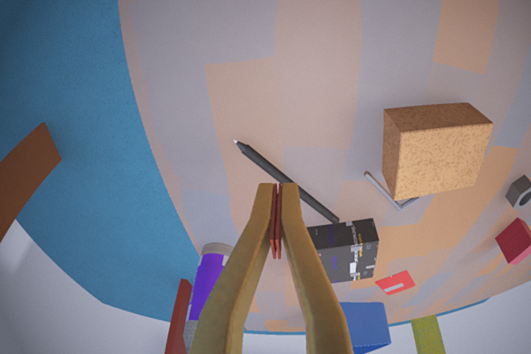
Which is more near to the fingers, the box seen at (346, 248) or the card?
box

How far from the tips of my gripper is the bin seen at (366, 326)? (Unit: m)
0.361

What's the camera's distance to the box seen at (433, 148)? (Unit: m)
0.136

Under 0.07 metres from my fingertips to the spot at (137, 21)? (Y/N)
N.

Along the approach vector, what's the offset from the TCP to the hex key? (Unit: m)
0.047

